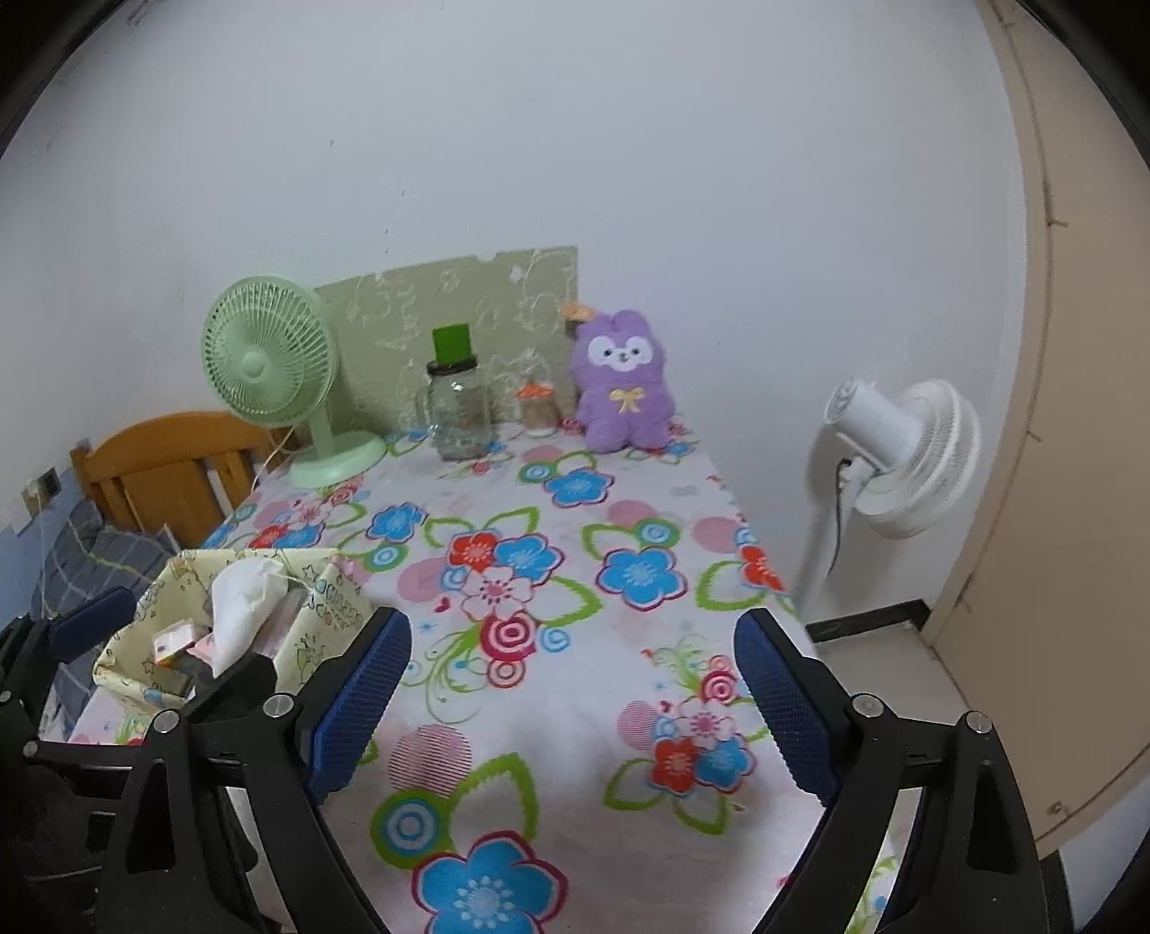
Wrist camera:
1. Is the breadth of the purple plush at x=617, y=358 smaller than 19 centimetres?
yes
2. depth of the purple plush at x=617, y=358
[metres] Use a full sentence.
Measured from the camera, the purple plush at x=617, y=358 is 0.594 metres away.
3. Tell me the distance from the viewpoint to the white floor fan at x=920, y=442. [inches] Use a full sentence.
The white floor fan at x=920, y=442 has a depth from the camera of 21.1 inches.
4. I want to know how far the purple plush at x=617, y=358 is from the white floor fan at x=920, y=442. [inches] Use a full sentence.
Between the purple plush at x=617, y=358 and the white floor fan at x=920, y=442, the distance is 19.7 inches.
